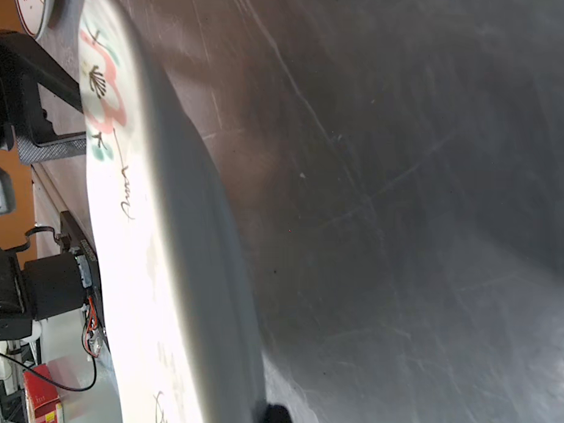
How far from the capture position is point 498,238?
0.432ft

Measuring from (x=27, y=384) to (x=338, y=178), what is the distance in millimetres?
839

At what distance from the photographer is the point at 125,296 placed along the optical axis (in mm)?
143

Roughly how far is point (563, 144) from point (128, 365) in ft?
0.50

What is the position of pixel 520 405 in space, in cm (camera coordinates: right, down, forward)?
(7.2, 5.5, 13.6)

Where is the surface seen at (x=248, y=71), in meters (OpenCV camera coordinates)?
(-0.018, -0.067, 0.205)

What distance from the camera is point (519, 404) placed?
0.446 ft

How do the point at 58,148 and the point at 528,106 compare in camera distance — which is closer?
the point at 528,106

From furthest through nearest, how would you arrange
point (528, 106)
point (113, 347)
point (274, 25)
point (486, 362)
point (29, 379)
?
1. point (29, 379)
2. point (274, 25)
3. point (113, 347)
4. point (486, 362)
5. point (528, 106)

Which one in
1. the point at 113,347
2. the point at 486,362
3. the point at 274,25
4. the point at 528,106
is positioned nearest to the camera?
the point at 528,106

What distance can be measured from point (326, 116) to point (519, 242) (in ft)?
0.27

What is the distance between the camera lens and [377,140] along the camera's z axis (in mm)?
157

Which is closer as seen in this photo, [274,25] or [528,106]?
[528,106]

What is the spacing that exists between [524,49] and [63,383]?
0.82 metres

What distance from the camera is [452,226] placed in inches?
5.58

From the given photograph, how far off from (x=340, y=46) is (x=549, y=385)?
125 millimetres

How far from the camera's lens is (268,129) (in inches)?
7.90

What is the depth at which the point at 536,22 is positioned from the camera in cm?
11.4

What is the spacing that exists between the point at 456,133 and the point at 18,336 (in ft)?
1.48

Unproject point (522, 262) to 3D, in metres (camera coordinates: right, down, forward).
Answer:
(0.070, 0.013, 0.128)

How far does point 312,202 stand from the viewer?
187mm

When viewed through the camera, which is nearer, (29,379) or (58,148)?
(58,148)

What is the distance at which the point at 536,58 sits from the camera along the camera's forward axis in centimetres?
11.6
